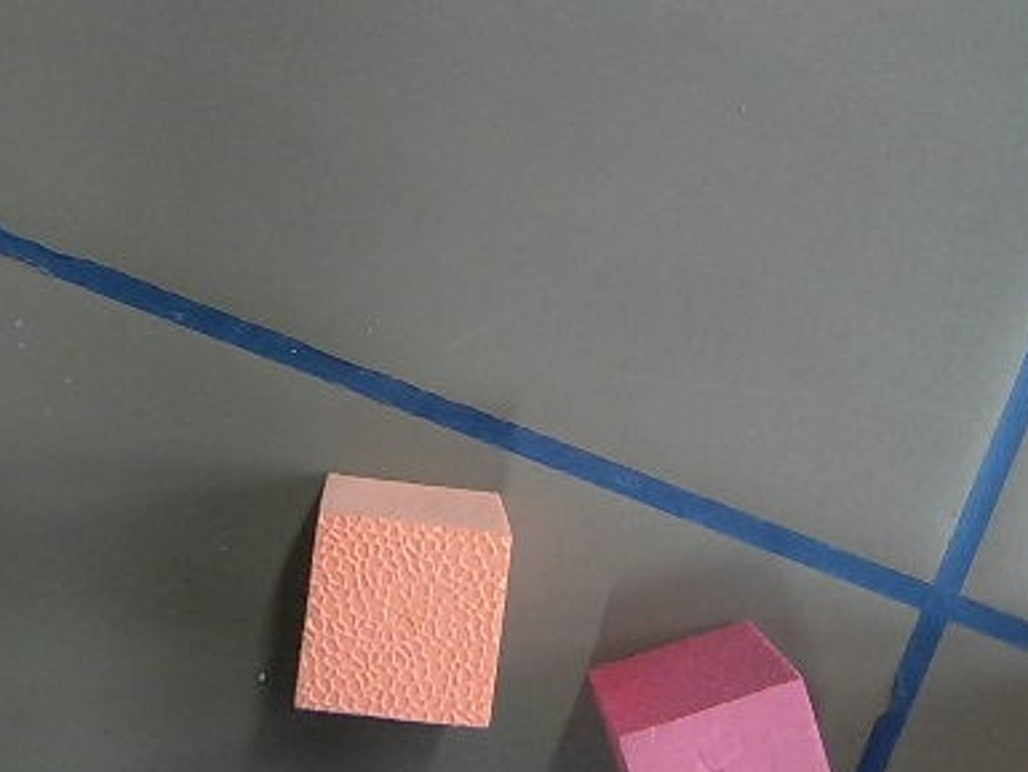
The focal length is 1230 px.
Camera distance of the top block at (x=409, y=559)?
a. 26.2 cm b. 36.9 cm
b
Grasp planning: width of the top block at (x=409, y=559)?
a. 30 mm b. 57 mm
b
